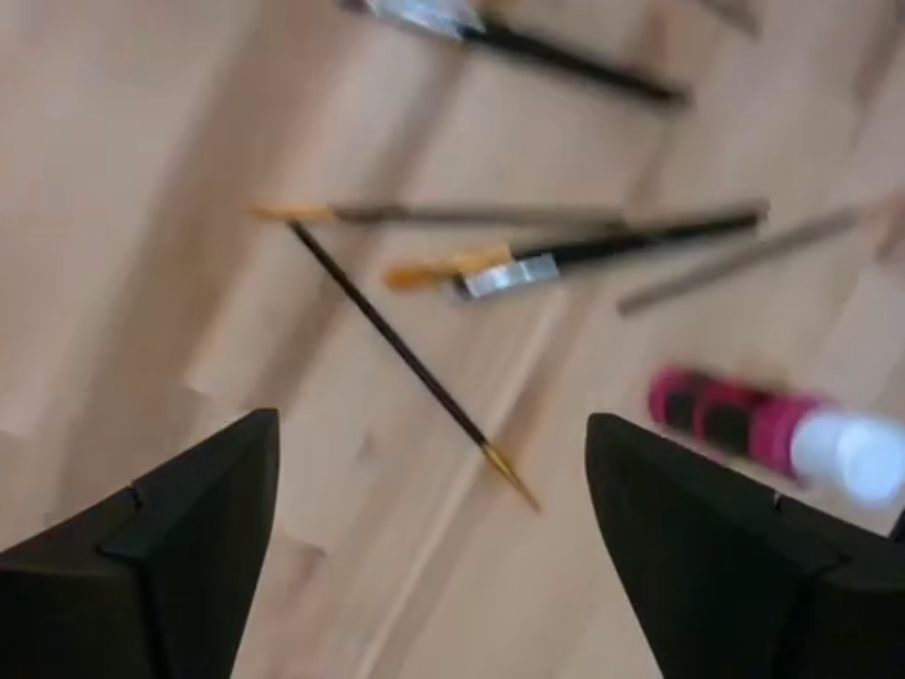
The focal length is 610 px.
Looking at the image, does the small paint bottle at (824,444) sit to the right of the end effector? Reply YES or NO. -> YES.
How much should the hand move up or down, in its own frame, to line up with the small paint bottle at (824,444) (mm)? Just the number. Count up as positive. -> -45
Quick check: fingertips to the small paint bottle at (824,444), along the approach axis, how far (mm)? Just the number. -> 83
